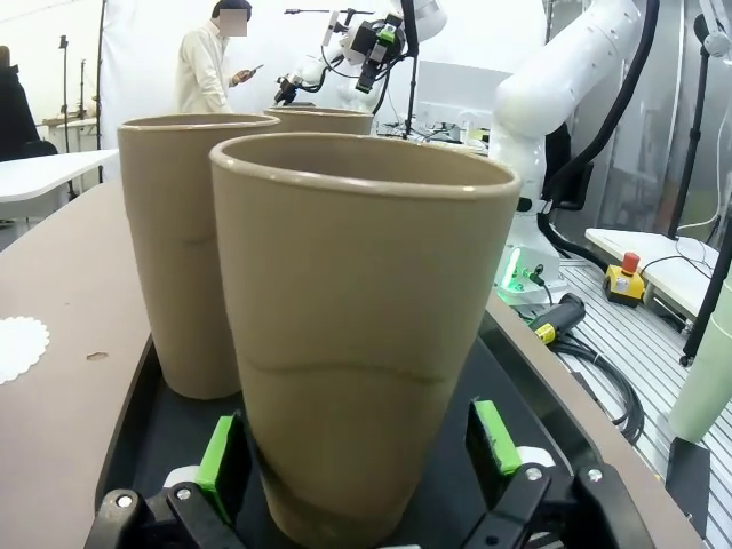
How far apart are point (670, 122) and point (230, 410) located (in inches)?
127.65

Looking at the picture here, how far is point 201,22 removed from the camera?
2.25 meters

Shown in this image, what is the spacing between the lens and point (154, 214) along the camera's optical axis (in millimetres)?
173

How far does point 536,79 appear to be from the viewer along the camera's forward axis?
560mm

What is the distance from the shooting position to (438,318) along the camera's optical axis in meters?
0.10

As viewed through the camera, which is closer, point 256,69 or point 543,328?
point 543,328

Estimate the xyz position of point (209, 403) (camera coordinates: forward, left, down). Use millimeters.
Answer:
(232, 92, 75)

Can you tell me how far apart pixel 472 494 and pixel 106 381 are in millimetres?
235

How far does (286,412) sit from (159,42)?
2870 millimetres

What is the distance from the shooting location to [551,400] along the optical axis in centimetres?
24.3

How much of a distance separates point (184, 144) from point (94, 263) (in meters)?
0.32

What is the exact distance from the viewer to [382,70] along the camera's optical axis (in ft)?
2.20

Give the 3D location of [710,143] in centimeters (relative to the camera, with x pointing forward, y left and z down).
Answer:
(182.3, -216.2, -84.0)

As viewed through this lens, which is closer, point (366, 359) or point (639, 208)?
point (366, 359)

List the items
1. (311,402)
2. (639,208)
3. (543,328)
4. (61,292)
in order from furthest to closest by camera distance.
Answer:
(639,208), (543,328), (61,292), (311,402)

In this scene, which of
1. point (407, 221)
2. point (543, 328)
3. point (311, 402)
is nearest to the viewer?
point (407, 221)

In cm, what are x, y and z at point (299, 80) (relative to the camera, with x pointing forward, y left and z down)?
(195.0, 32.7, -101.4)

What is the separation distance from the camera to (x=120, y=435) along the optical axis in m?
0.18

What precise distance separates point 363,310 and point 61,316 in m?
0.33

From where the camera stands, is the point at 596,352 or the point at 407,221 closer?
the point at 407,221

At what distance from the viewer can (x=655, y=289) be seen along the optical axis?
735 millimetres

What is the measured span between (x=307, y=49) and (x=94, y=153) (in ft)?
6.35

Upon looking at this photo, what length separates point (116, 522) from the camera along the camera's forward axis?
0.241ft
